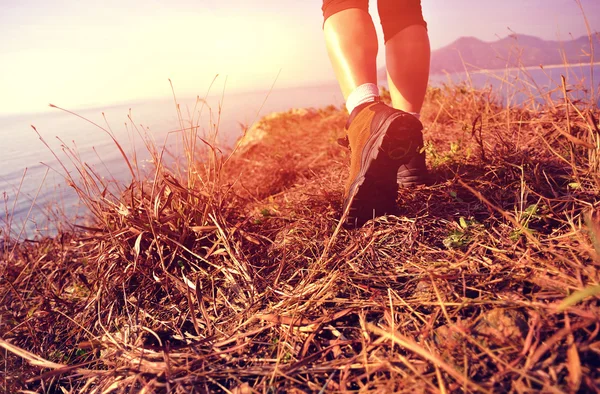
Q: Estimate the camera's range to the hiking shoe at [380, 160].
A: 77.3 centimetres
